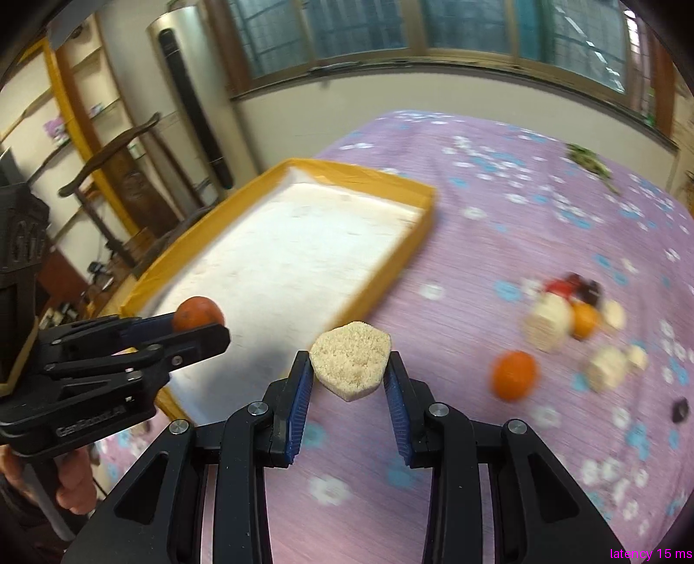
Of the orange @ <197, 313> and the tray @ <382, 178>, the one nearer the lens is the orange.
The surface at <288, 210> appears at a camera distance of 33 cm.
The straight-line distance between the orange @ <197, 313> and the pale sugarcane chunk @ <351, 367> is 9 cm.
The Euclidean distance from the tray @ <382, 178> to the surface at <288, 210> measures 13 cm.
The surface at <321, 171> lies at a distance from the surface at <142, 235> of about 176 cm.
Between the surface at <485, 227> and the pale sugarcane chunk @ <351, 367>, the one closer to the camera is the pale sugarcane chunk @ <351, 367>.
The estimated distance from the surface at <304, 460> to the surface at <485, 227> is 27 cm.
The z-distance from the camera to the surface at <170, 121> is 126 cm.
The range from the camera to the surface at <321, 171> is 33 cm.
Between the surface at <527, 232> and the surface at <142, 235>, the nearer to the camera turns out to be the surface at <527, 232>.
